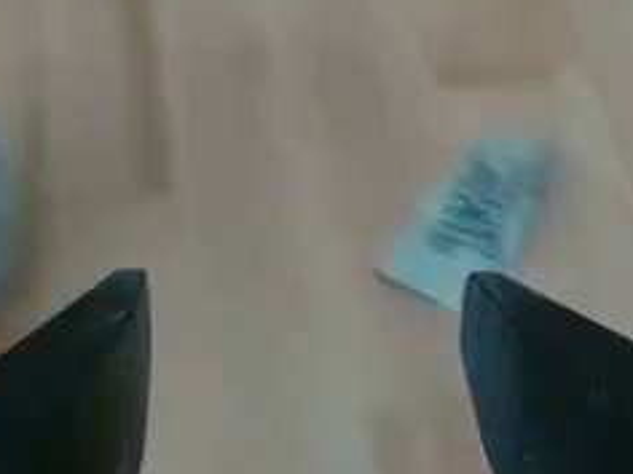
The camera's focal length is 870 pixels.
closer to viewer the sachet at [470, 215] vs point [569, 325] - point [569, 325]
